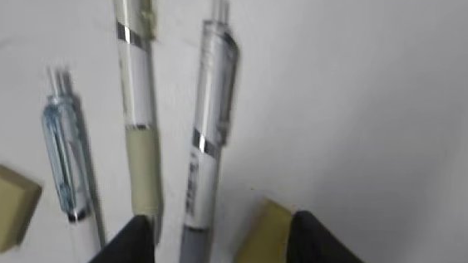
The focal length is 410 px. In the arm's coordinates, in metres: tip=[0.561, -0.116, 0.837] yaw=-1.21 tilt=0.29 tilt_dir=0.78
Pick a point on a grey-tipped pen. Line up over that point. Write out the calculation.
Grey-tipped pen: at (203, 168)
Where the gripper would land: (233, 203)
Offset right in the picture ≈ -0.013 m
Offset up in the picture ≈ 0.014 m
Picture right, in the arm's axes = (cos(yaw), sin(yaw)) = (cos(-1.21), sin(-1.21)) = (0.353, -0.936)
Picture up, in the arm's axes = (-sin(yaw), cos(yaw)) = (0.936, 0.353)
Move = offset right × picture right + offset up × picture up = -0.013 × (0.353, -0.936) + 0.014 × (0.936, 0.353) = (0.009, 0.017) m
New position = tip + move = (0.561, -0.116) + (0.009, 0.017) = (0.570, -0.099) m
Length of the move = √(0.009² + 0.017²) = 0.019 m
Already lined up (within 0.02 m)? 0.019 < 0.02, so yes
